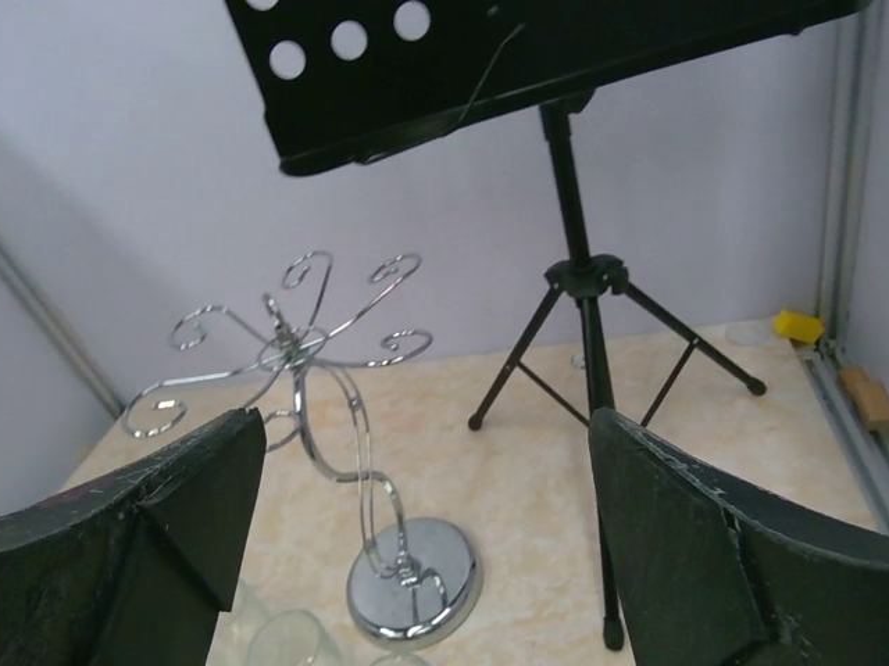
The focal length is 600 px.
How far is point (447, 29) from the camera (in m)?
0.384
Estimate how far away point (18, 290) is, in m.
0.994
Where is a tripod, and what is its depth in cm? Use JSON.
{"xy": [593, 274], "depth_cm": 52.0}
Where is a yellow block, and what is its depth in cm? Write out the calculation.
Pixel: (798, 326)
Opposite edges: (776, 320), (821, 333)
Size in the image = sqrt((821 - 776)^2 + (333 - 320)^2) = 47 px
Actual size ≈ 5.7 cm
Distance from the camera = focal length * actual size / size in the image = 600 * 5.7 / 47 = 72.8 cm
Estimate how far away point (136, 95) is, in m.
0.786
